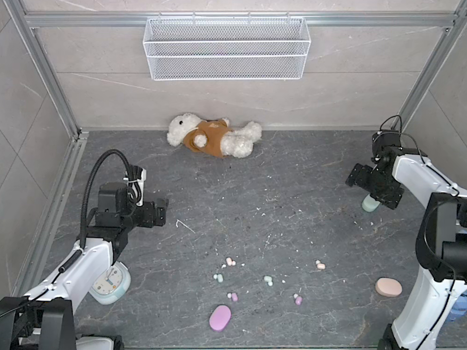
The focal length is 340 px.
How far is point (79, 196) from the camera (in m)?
1.057
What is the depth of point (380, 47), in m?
1.020
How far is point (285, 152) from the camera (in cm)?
116.9
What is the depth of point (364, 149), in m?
1.182
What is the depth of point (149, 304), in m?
0.847
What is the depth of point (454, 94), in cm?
99.6
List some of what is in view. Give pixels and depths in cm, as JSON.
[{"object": "purple earbud case", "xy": [220, 316], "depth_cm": 80.8}, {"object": "white wire mesh basket", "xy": [191, 53], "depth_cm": 95.8}, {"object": "white teddy bear brown hoodie", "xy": [215, 136], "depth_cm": 109.2}, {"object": "pink earbud case", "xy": [385, 286], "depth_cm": 85.6}]
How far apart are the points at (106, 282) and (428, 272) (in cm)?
70.3
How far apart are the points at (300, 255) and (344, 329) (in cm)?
20.2
